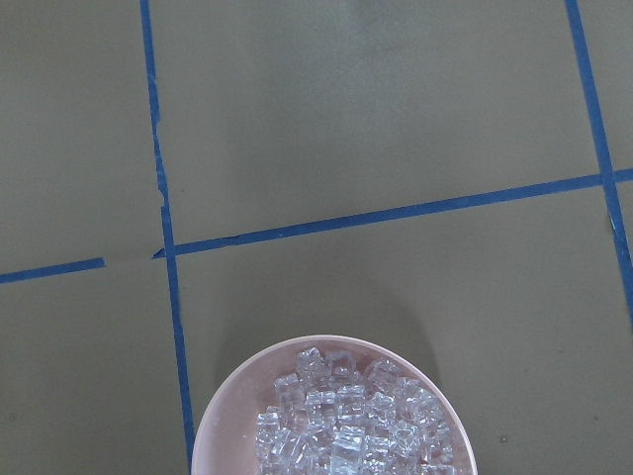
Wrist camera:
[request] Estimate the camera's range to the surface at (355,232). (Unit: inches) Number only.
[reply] 16.7
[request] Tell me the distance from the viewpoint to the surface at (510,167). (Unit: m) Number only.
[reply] 0.406
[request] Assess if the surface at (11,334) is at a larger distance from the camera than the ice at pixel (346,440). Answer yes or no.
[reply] yes
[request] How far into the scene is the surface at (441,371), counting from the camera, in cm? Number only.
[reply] 40.4
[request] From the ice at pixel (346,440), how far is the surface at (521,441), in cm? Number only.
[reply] 15.6
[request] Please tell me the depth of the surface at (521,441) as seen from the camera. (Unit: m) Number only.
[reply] 0.389
